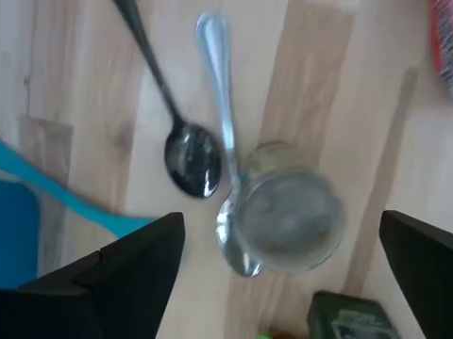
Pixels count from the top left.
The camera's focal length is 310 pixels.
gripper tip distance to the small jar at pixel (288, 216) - 1.2cm
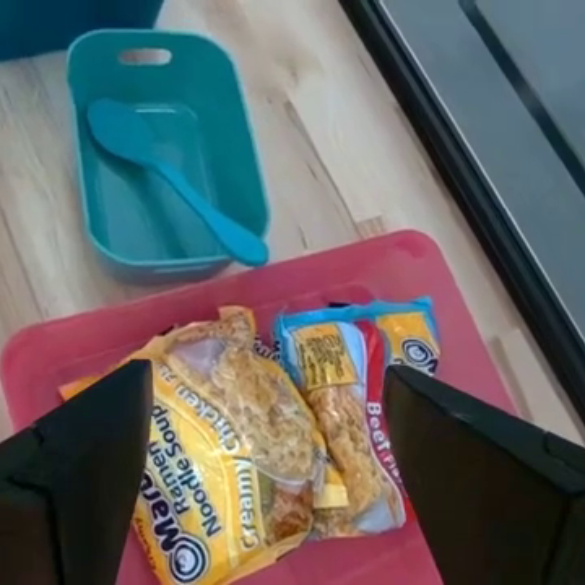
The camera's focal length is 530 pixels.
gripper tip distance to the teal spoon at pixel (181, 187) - 22.7cm
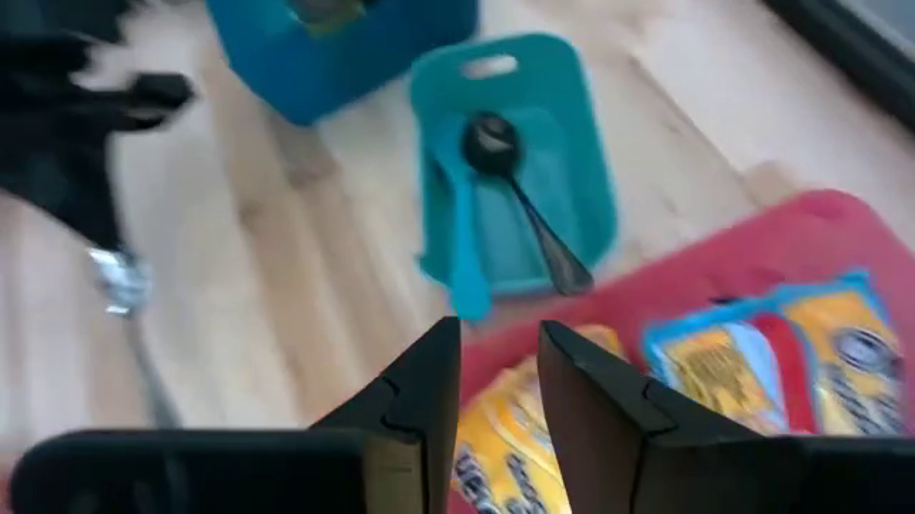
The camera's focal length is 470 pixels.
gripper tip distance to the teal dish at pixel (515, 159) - 20.6cm
